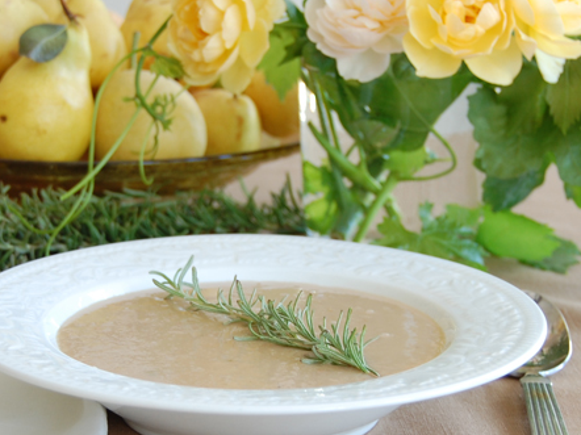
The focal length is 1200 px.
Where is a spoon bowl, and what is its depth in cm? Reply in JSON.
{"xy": [551, 343], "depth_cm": 54.3}
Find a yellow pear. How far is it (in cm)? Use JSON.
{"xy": [45, 104], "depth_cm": 67.6}
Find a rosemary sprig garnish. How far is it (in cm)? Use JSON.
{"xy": [276, 321], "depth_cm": 47.6}
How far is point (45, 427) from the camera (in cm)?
45.3
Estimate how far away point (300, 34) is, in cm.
62.6
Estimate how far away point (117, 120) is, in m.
0.695
